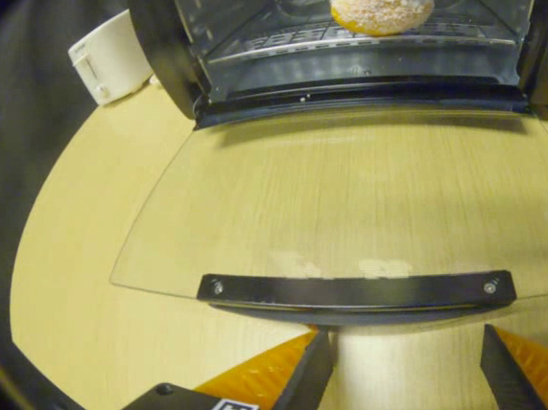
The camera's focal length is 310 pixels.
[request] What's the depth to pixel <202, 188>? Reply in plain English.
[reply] It's roughly 25.5 cm from the lens.
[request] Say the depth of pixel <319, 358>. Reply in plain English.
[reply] About 12.5 cm from the camera.
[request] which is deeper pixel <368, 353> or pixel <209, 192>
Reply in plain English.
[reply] Pixel <209, 192>, I'd say.
